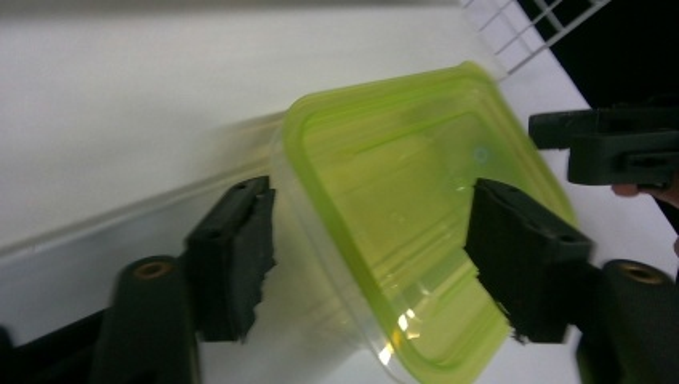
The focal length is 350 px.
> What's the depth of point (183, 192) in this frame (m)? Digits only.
0.133
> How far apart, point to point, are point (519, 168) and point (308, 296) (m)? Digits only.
0.136
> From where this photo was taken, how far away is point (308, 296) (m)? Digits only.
0.148
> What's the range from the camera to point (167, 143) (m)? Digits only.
0.129
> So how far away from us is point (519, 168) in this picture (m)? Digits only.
0.195
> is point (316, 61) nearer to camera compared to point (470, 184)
Yes
